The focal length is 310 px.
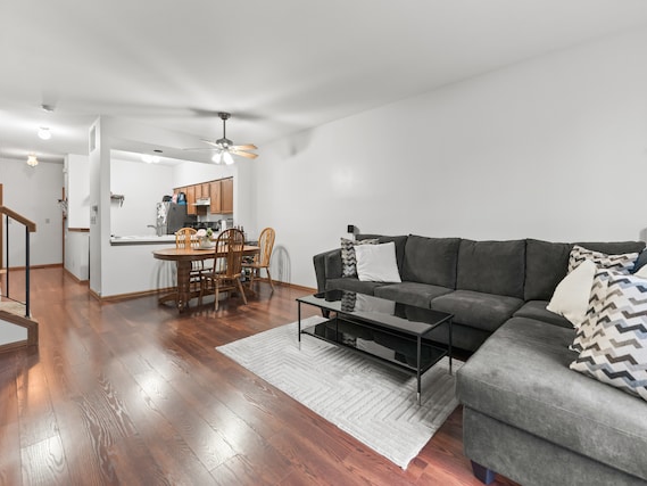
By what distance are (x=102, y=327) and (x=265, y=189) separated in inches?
131

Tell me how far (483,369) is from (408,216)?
8.39ft

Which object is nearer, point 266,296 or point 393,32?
point 393,32

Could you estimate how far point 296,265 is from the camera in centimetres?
505

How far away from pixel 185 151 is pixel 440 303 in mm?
4476

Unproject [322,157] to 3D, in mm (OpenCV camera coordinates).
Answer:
(-28, -1270, 4606)

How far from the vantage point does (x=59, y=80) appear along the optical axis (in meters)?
3.01

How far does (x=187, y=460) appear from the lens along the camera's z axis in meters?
1.36

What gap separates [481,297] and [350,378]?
1.29m

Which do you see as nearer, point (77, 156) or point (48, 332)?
point (48, 332)

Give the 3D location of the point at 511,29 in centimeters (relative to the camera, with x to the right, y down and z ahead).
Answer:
(141, -161, 241)

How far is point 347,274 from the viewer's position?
3467mm

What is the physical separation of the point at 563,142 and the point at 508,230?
84 centimetres

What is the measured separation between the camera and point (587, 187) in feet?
8.76

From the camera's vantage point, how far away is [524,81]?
2.91 meters

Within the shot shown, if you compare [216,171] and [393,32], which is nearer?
[393,32]

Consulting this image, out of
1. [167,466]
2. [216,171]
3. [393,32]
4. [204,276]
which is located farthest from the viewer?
[216,171]

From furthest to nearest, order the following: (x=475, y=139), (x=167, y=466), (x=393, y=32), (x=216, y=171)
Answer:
1. (x=216, y=171)
2. (x=475, y=139)
3. (x=393, y=32)
4. (x=167, y=466)

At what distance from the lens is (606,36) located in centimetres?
255

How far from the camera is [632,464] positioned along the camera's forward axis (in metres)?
1.01

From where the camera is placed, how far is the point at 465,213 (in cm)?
330

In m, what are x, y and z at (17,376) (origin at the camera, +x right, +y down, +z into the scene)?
(-2.09, 0.91, 2.01)

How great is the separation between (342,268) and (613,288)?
2377 mm
